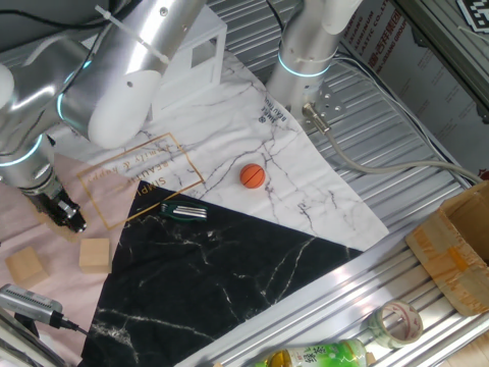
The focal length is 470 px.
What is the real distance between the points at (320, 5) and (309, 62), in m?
0.16
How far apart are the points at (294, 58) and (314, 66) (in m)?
0.05
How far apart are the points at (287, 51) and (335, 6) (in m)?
0.18
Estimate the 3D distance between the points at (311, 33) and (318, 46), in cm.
3.8
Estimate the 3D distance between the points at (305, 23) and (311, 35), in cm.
2.7
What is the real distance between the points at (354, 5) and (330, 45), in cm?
10.1
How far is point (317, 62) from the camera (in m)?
1.04
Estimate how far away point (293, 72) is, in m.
1.08
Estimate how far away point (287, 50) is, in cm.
105.2
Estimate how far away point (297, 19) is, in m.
0.99
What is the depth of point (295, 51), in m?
1.03
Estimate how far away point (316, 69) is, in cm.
106.3
